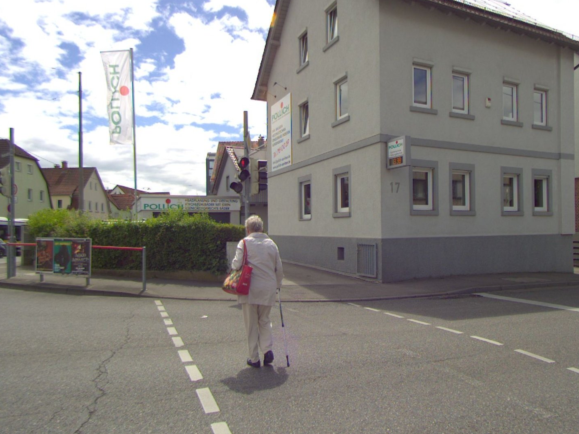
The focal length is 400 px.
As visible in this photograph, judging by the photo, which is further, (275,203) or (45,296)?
(275,203)

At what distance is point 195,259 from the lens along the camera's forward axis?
11.1 m

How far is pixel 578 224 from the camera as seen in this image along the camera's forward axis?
20.3 meters

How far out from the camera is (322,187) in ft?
48.7

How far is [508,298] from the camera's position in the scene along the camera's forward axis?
9362mm

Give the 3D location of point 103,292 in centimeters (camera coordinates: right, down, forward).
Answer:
(-431, 168, 931)

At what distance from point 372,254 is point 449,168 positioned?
4.10m

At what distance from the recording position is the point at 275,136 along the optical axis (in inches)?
748

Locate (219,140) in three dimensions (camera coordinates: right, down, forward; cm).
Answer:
(-948, -986, 5429)

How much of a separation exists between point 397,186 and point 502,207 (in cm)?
493

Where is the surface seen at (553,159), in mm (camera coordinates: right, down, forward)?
(10147, -2144, 15423)

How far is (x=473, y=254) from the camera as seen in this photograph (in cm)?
1341

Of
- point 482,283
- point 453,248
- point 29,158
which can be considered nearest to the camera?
point 482,283

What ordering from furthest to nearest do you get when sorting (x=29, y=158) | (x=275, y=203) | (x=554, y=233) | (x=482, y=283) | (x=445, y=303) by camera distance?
(x=29, y=158) → (x=275, y=203) → (x=554, y=233) → (x=482, y=283) → (x=445, y=303)

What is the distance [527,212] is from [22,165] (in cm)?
4735

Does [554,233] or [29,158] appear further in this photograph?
[29,158]

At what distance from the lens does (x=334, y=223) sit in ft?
46.2

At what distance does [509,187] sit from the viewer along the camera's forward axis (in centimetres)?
1462

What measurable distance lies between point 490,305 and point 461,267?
5.00 metres

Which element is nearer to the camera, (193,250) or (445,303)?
(445,303)

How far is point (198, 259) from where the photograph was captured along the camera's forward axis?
1104 centimetres

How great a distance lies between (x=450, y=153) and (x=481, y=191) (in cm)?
182

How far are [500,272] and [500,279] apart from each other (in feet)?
7.17
